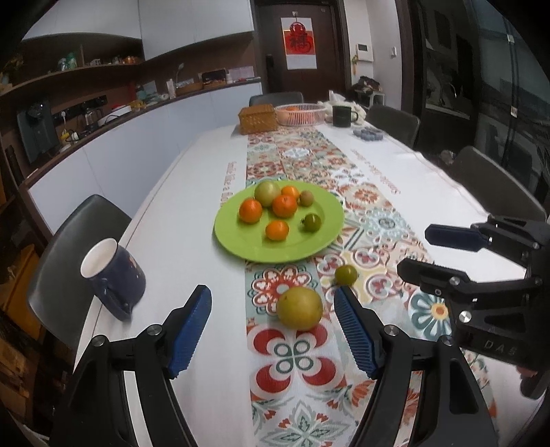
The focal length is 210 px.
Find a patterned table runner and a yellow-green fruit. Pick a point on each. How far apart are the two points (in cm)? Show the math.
Patterned table runner: pixel (296, 347), depth ≈ 20.9 cm
Yellow-green fruit: pixel (299, 308), depth ≈ 20.2 cm
Difference in the image plane ≈ 5.1 cm
Depth difference = 20.9 - 20.2 = 0.7 cm
Distance = √(difference in the image plane² + depth difference²) = √(5.1² + 0.7²) = 5.1 cm
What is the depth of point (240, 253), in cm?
29.9
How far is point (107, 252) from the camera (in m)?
0.248
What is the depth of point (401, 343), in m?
0.064
